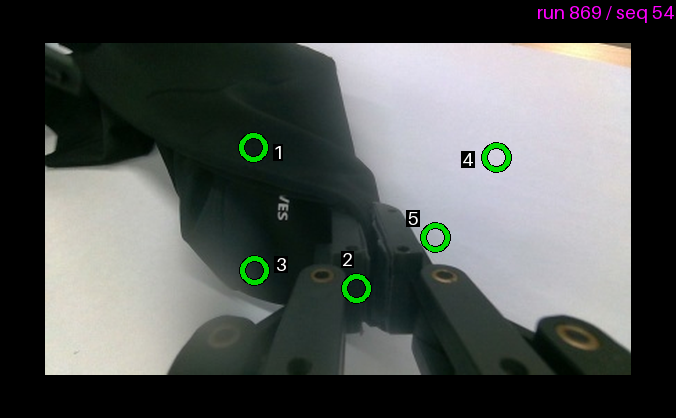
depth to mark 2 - 7.7 cm
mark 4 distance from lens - 19.5 cm
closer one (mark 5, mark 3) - mark 3
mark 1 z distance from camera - 12.4 cm
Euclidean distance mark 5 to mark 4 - 7.9 cm
